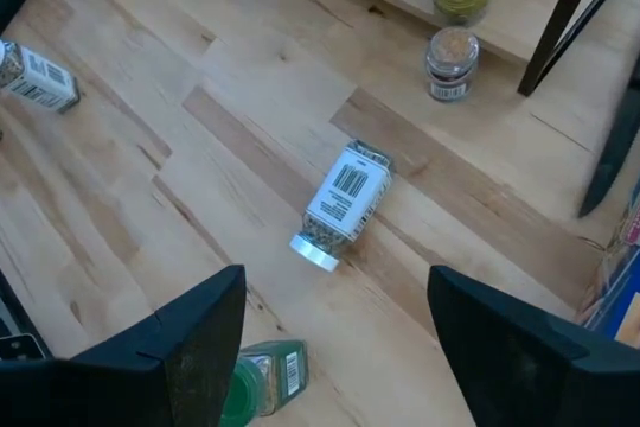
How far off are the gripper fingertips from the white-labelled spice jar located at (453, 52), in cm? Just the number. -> 25.2
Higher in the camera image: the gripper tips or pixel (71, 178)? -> pixel (71, 178)
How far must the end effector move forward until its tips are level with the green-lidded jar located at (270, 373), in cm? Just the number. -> 11.9
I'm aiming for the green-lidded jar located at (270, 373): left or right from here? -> left
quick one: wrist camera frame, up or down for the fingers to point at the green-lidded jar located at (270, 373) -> down
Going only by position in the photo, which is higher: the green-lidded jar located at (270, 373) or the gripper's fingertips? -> the gripper's fingertips
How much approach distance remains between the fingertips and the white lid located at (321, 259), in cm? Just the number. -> 18.6
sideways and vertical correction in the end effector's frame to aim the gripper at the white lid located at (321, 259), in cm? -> 0.4 right / 8.9 down
